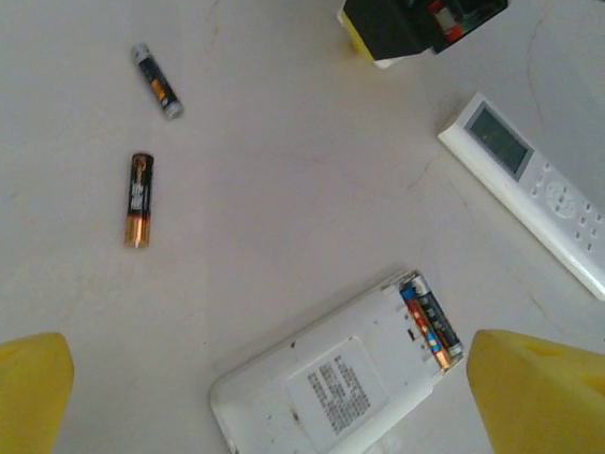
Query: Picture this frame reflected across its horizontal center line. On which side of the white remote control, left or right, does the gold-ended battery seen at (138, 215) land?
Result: left
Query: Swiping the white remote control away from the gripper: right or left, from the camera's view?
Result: right
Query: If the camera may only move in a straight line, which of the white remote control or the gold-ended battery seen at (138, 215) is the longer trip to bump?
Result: the white remote control
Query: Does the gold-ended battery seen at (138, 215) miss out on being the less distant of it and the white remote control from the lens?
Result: no
